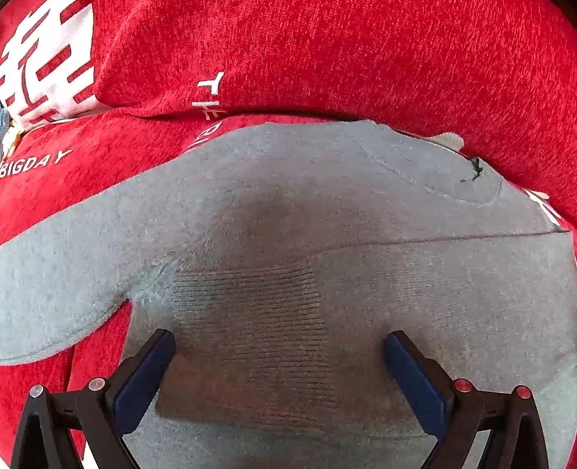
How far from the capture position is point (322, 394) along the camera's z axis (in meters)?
0.098

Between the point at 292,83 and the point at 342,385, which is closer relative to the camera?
the point at 342,385

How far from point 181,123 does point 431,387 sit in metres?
0.311

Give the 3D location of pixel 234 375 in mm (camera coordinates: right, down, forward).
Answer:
(-25, 66, 103)

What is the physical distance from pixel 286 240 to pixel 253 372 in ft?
0.248

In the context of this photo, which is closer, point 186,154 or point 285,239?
point 285,239

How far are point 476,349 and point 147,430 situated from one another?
194 millimetres

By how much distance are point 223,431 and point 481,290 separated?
0.591ft

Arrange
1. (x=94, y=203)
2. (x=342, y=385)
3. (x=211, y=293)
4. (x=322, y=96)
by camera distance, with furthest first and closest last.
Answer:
(x=322, y=96) > (x=94, y=203) > (x=211, y=293) > (x=342, y=385)

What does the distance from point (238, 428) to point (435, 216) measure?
7.30 inches

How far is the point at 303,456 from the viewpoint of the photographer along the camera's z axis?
0.269ft

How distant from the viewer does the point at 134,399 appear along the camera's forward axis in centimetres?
6.1

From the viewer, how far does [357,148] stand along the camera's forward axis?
202mm

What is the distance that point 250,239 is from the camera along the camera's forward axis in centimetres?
14.6

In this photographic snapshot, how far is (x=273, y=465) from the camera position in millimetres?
80

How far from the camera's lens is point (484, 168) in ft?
0.668

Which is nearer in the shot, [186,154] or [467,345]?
[467,345]

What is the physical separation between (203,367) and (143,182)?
5.80 inches

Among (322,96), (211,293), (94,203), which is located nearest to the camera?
(211,293)

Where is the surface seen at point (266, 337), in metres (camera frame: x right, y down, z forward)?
(-0.010, 0.050, 0.114)

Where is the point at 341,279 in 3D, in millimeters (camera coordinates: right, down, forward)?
(29, 24, 132)

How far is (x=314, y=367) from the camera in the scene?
106 millimetres

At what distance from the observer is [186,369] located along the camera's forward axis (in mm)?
103
